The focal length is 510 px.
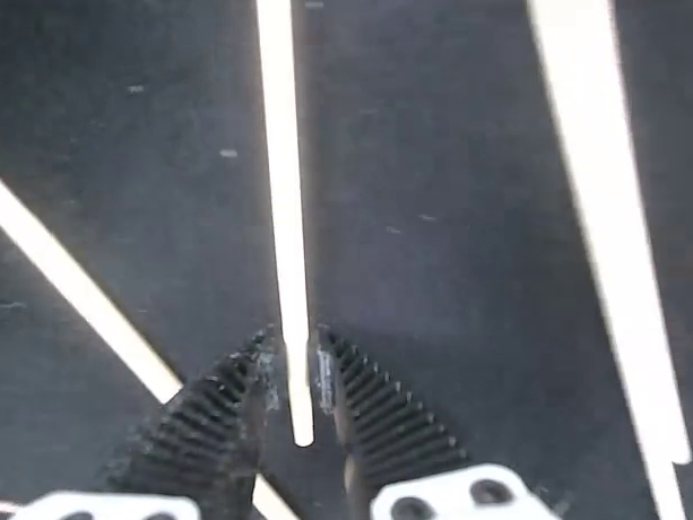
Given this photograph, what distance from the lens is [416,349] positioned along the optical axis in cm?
14.1

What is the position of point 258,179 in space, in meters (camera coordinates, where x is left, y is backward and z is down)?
(0.021, -0.119, -0.019)

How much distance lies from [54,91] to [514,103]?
0.330ft

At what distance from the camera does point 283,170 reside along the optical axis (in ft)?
0.389

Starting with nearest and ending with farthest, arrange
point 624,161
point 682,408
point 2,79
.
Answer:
point 2,79 → point 624,161 → point 682,408

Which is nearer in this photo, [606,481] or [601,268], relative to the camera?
[601,268]

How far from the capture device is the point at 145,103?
11.0cm

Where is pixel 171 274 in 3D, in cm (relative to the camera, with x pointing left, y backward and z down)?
(4.3, -12.6, 0.3)

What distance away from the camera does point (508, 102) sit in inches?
4.65

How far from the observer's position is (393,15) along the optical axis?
108mm

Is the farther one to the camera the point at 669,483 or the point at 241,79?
the point at 669,483

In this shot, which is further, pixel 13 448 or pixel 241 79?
pixel 13 448

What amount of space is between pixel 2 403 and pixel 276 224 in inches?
3.46

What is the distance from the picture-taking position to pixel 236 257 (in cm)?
12.6

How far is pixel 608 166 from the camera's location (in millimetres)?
127

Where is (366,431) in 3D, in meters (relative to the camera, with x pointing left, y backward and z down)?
(-0.004, -0.095, 0.032)

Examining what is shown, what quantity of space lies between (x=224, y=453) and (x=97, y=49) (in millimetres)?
84

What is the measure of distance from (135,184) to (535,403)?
0.124 metres

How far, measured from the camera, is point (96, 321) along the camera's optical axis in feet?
0.421

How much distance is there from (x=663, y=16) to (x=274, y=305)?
111 millimetres

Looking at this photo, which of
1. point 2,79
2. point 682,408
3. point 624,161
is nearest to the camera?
point 2,79

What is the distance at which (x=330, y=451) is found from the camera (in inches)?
5.95

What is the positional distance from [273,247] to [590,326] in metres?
0.090
